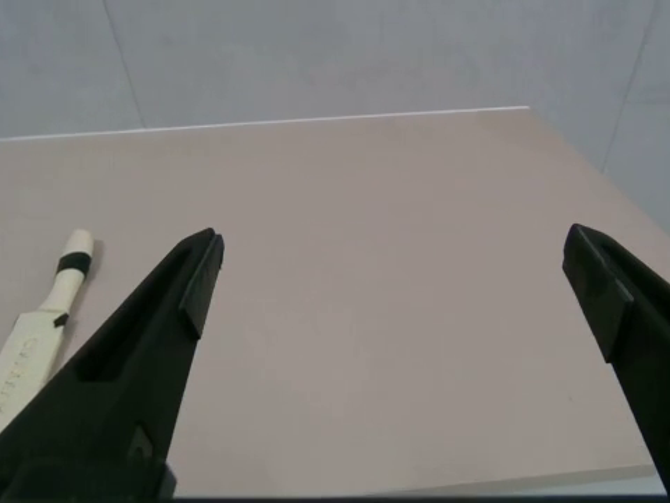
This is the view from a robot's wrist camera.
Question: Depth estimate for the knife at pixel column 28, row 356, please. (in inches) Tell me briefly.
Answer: The camera sees the knife at pixel column 28, row 356 at a depth of 13.4 inches.

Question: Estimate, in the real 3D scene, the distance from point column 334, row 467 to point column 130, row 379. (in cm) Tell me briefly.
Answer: Point column 334, row 467 and point column 130, row 379 sit about 23.1 centimetres from each other.

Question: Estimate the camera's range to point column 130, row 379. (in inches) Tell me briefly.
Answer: Seen from the camera, point column 130, row 379 lies at a depth of 3.1 inches.

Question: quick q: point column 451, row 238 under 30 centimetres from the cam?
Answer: No.

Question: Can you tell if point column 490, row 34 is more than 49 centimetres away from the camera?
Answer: Yes.

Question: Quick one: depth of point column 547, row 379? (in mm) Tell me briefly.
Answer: Point column 547, row 379 appears at a camera distance of 316 millimetres.

